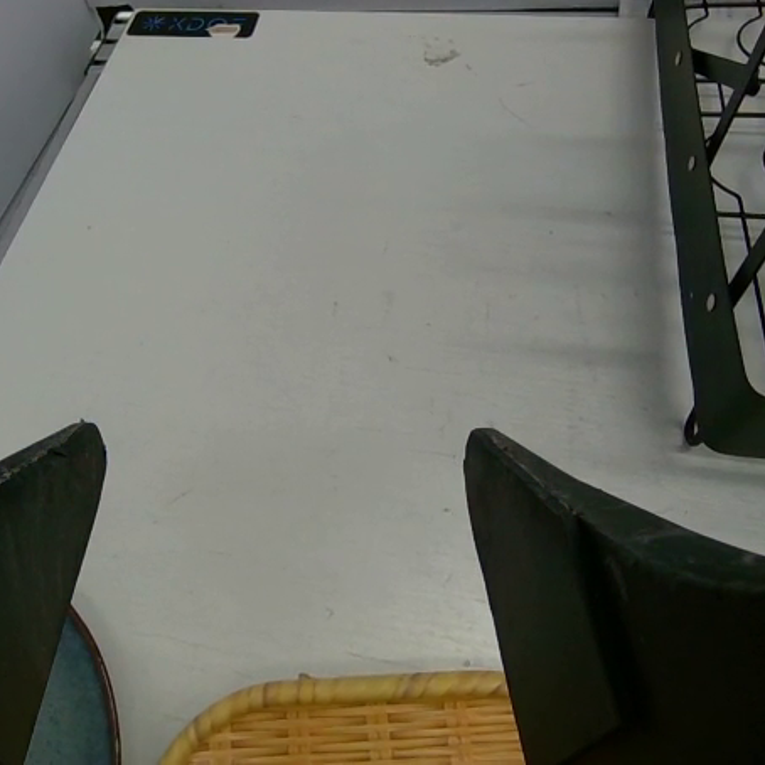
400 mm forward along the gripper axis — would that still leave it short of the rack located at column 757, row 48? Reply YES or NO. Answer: NO
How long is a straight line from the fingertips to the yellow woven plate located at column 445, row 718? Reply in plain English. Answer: The gap from the gripper tips to the yellow woven plate located at column 445, row 718 is around 180 mm.
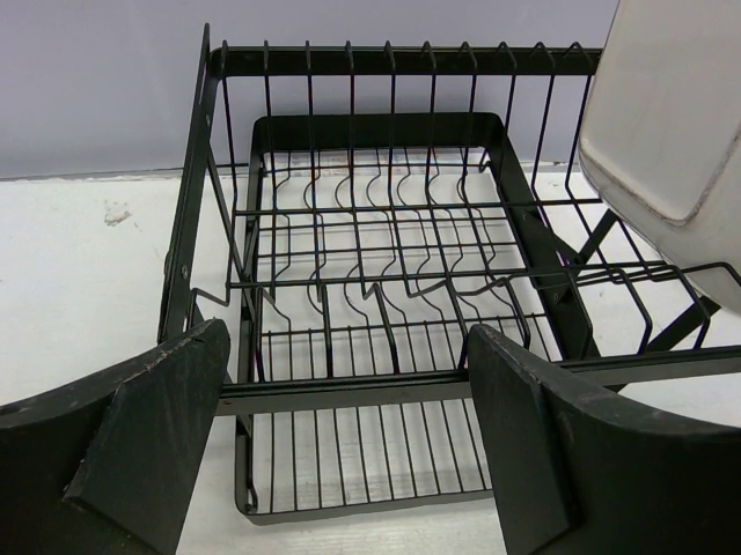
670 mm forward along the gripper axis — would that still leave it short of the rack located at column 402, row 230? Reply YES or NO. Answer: NO
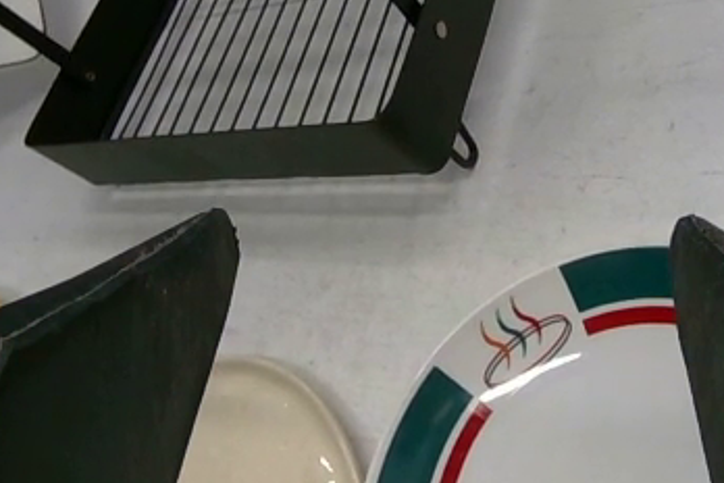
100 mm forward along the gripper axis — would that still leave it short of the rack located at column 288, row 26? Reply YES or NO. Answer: YES
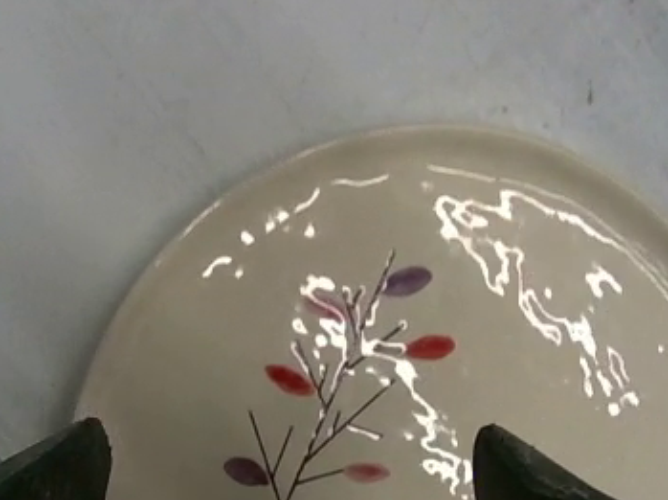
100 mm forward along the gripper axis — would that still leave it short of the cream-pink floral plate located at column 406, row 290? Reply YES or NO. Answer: NO
